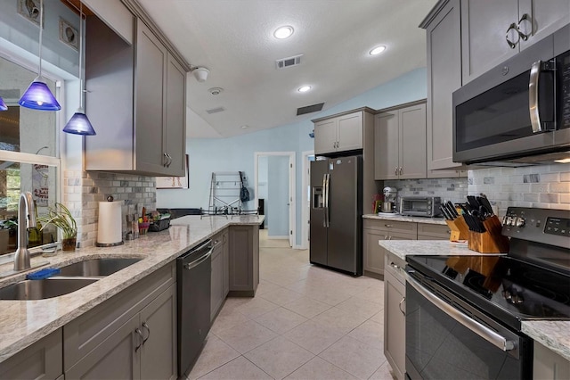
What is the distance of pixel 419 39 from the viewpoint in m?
2.99

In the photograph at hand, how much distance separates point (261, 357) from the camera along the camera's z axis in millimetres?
2020

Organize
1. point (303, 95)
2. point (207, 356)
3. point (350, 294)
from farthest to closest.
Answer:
point (303, 95)
point (350, 294)
point (207, 356)

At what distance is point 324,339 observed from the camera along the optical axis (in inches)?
88.7

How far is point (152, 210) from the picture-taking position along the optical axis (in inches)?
102

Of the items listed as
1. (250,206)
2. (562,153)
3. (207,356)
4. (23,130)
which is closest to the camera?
(562,153)

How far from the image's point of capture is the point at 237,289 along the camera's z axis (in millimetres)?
3068

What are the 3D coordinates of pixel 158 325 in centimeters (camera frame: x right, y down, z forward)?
(-68, 72, 144)

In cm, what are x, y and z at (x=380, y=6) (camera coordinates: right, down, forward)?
(81, -154, 227)

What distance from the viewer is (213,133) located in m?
5.83

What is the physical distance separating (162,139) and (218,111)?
2128 mm

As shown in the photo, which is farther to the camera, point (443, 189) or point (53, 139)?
point (443, 189)

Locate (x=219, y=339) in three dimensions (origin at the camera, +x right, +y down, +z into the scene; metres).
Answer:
(-0.55, 1.25, 2.25)

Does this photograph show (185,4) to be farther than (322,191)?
No

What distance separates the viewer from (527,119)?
3.38 ft

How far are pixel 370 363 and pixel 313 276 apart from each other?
1.99 meters

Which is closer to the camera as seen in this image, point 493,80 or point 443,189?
point 493,80

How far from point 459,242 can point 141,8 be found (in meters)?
2.57

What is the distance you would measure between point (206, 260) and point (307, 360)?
3.45 ft

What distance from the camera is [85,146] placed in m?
1.75

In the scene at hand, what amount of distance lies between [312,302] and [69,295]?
2.45 metres

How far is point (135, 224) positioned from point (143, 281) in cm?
96

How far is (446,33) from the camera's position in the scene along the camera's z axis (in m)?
1.72
